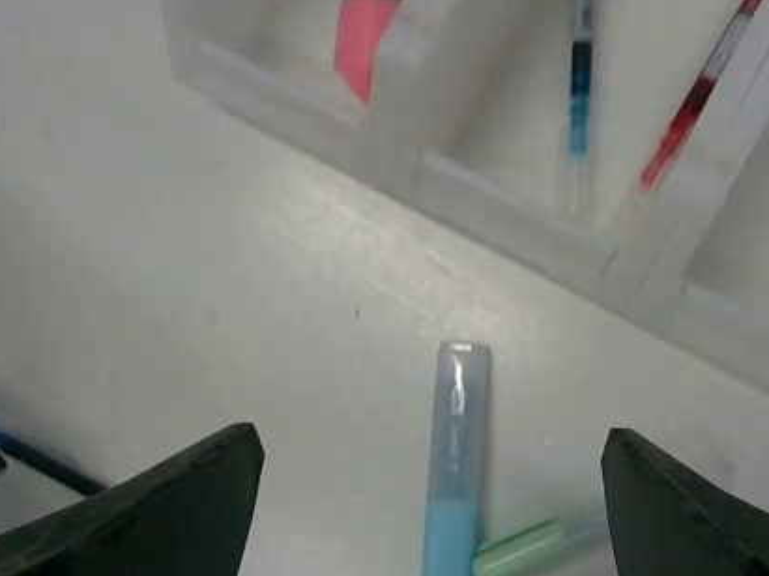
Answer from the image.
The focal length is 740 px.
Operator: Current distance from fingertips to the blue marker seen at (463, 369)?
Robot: 191 millimetres in a straight line.
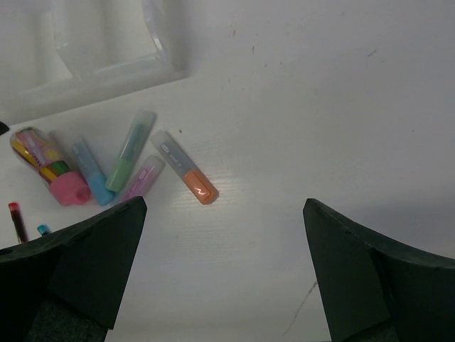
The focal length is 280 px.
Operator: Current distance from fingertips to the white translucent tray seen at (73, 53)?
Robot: 317 millimetres in a straight line.
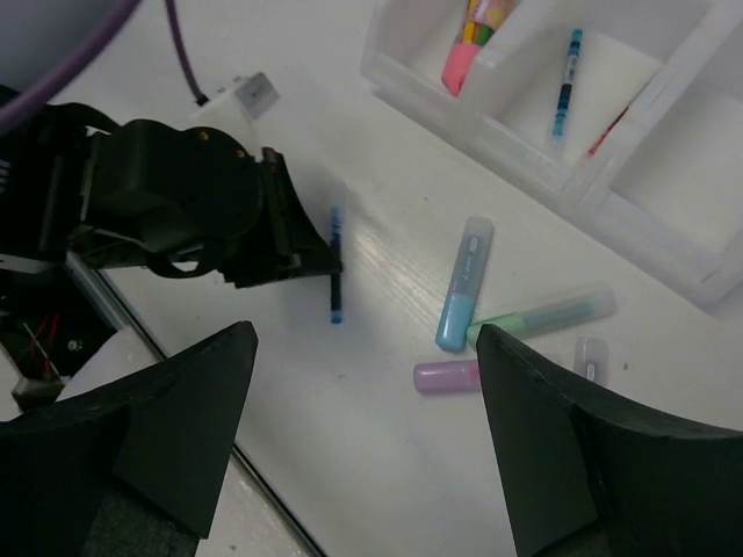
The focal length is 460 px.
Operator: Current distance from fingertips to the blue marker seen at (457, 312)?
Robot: 239 millimetres in a straight line.
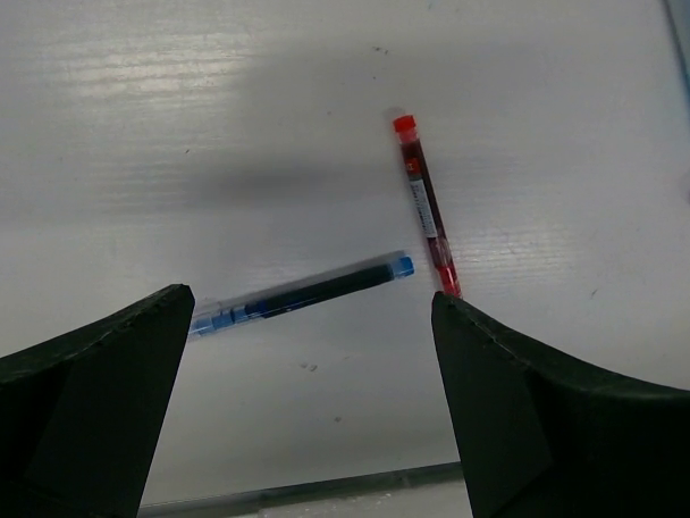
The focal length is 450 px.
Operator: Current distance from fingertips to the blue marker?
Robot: 90 millimetres in a straight line.
